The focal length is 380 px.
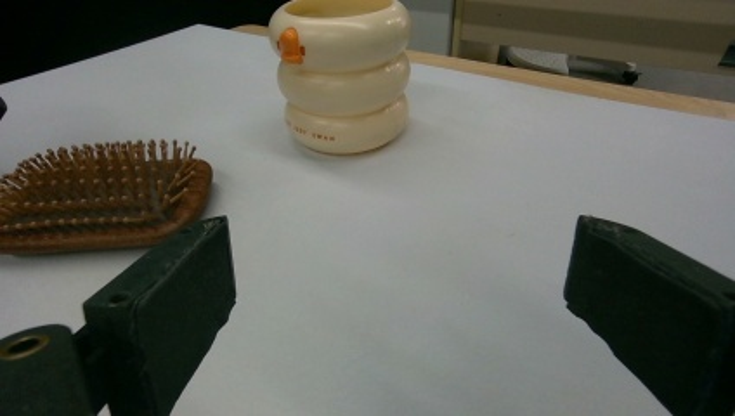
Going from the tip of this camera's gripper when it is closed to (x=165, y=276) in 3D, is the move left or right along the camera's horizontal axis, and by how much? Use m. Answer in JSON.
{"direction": "left", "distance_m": 0.045}

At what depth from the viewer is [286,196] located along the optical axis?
263mm

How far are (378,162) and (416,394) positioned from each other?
0.578 feet

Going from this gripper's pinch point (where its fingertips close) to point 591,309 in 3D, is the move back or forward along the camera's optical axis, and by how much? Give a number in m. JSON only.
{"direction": "back", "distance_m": 0.024}

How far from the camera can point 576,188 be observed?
0.26 meters

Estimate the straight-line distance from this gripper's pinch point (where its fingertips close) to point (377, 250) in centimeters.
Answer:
10.9

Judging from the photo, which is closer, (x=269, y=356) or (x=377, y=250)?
(x=269, y=356)

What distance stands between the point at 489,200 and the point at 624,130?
0.511 ft

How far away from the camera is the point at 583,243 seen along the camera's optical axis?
89 millimetres

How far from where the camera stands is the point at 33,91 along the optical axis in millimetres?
432

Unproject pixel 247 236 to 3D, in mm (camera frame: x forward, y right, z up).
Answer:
(234, -74, -17)

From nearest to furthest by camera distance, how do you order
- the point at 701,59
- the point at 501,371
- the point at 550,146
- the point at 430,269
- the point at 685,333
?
the point at 685,333 → the point at 501,371 → the point at 430,269 → the point at 550,146 → the point at 701,59

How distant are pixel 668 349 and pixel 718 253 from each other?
193 millimetres

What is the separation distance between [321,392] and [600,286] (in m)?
0.12

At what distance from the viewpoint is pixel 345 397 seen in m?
0.16

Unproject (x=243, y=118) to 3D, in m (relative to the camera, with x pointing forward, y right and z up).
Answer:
(0.358, -0.117, 0.086)

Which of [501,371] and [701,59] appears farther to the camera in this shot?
[701,59]

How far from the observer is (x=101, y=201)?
0.728ft

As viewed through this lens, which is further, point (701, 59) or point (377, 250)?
point (701, 59)

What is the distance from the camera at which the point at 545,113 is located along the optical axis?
1.106ft

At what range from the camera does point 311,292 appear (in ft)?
0.65

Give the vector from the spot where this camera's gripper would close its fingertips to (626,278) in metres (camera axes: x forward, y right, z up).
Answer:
(-0.034, 0.046, -0.006)

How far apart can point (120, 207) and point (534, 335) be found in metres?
0.24

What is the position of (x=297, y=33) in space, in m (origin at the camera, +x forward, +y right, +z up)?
(0.241, -0.044, 0.113)

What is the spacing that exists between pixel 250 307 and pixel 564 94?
34.8 cm

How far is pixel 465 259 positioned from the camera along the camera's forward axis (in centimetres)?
21.2

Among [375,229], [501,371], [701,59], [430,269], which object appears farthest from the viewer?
[701,59]
